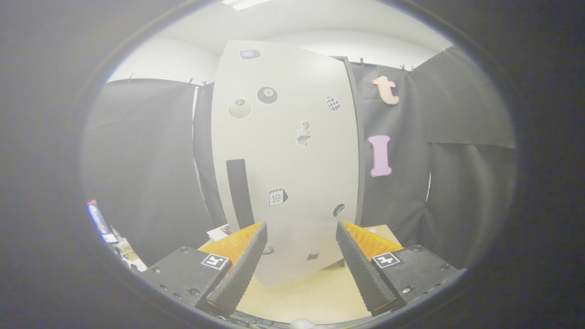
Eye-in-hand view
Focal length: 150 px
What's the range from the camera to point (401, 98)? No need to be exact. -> 34 in.
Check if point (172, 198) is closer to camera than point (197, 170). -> Yes.
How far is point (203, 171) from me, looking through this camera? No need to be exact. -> 43 in.
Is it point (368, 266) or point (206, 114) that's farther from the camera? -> Point (206, 114).
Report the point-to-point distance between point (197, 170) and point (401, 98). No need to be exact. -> 74 in.
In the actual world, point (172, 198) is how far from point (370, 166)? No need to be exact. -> 61 in.
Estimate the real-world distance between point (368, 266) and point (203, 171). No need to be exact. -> 52 in.
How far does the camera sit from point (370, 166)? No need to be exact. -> 39 in.
